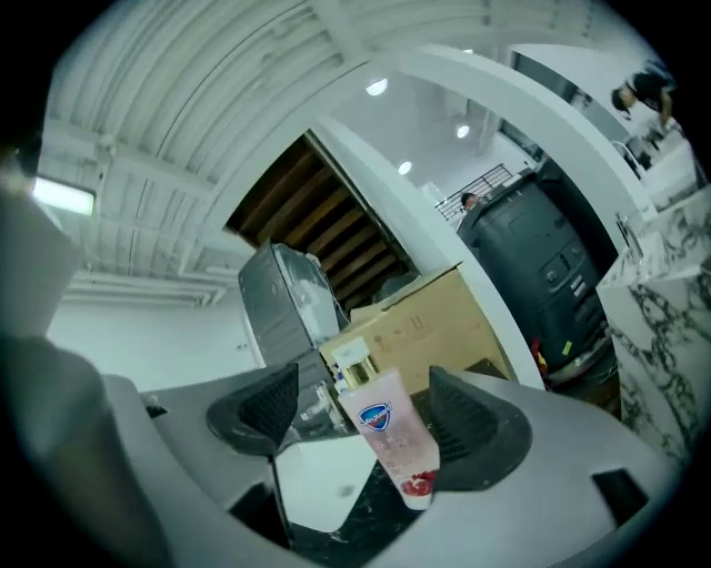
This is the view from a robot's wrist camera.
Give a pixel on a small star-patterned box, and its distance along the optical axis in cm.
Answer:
I can't spot any small star-patterned box.
